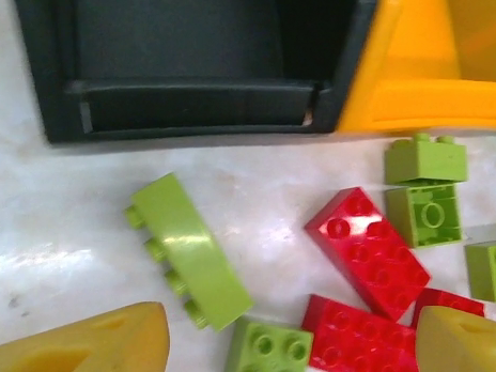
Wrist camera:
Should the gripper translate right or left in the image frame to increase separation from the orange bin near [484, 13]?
Left.
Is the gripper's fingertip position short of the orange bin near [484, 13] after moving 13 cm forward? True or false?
True.
